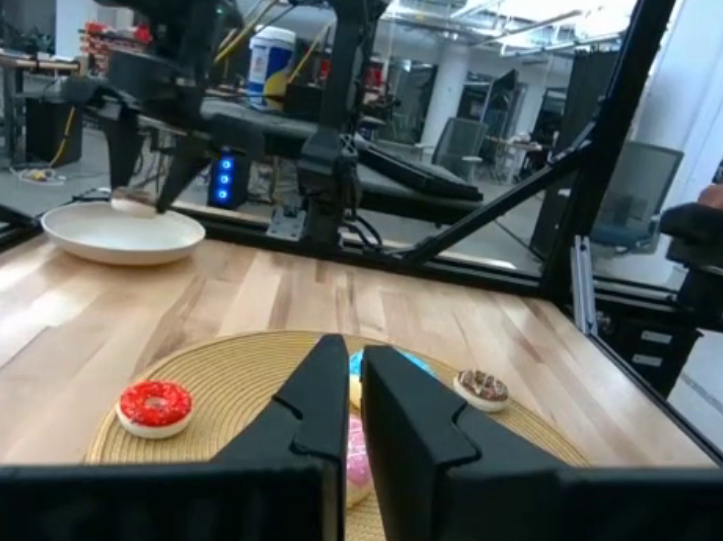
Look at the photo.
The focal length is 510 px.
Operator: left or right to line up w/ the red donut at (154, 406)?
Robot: Left
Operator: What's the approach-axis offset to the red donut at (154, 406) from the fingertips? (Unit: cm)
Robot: Approximately 18.4 cm
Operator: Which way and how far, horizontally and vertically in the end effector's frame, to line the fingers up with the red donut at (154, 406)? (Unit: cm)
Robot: 11.5 cm left / 14.1 cm down
